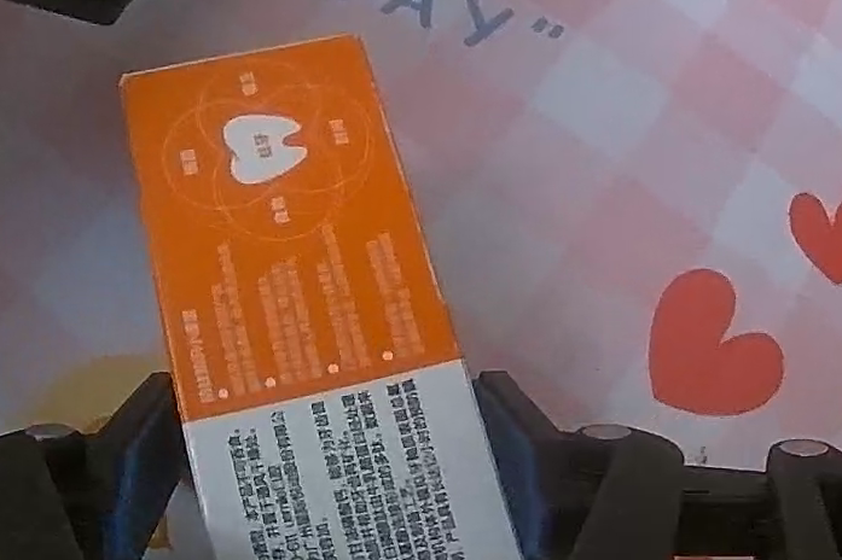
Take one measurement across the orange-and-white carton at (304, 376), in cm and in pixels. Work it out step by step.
Actual size ≈ 3.6 cm
Edges: (182, 411), (455, 334)
Size in the image = √((455 − 182)² + (411 − 334)²) = 284 px
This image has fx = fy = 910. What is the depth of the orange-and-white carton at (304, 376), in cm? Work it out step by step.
Depth = focal length × actual size / size in the image = 910 × 3.6 / 284 = 11.5 cm
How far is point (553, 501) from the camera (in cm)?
9.4
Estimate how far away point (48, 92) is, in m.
0.199
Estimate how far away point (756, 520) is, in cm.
7.8
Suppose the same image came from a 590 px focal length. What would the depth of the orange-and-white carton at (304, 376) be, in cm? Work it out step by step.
Depth = focal length × actual size / size in the image = 590 × 3.6 / 284 = 7.5 cm
